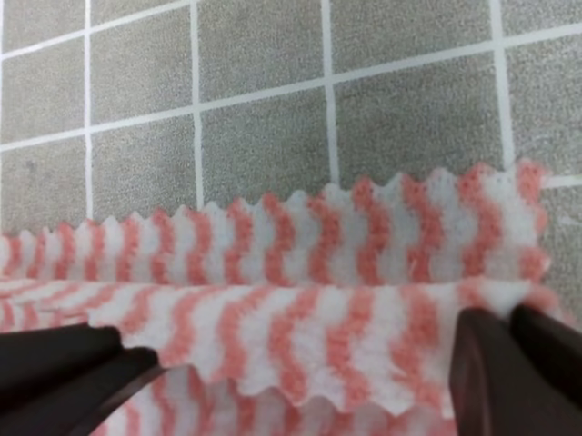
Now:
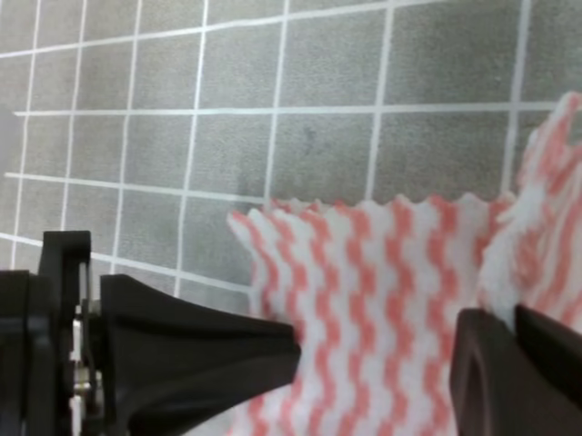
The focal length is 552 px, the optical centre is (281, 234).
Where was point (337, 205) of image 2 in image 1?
[62, 232]
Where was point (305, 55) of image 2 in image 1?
[19, 91]
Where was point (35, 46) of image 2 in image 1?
out of view
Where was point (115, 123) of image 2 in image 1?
out of view
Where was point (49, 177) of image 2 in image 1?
out of view
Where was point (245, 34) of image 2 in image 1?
out of view
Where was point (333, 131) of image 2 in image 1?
[51, 159]
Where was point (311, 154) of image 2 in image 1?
[34, 186]
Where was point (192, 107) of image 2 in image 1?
out of view
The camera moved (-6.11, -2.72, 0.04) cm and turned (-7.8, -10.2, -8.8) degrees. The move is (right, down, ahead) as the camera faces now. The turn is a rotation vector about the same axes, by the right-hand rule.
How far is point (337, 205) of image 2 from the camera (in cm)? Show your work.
In image 1: (62, 232)
Lens distortion: small
Corrected for the turn = (62, 232) rotated by (7.8, 10.2, 8.8) degrees = (175, 133)
Shift in x = 175 - 337 = -162 px
Pixels from centre = 175 - 281 = -106 px
Depth = (focal length × move right - pixels from centre × move ahead) / shift = (552 × (-6.11) - (-106) × 0.04) / (-162) = (-3372.72 - (-4.24)) / (-162) = -3368.48 / (-162) = 20.8 cm
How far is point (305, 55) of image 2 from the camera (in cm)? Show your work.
In image 1: (19, 91)
Lens distortion: small
Corrected for the turn = (19, 91) rotated by (7.8, 10.2, 8.8) degrees = (151, -12)
Shift in x = 151 - 305 = -154 px
Pixels from centre = 151 - 281 = -130 px
Depth = (focal length × move right - pixels from centre × move ahead) / shift = (552 × (-6.11) - (-130) × 0.04) / (-154) = (-3372.72 - (-5.2)) / (-154) = -3367.52 / (-154) = 21.9 cm
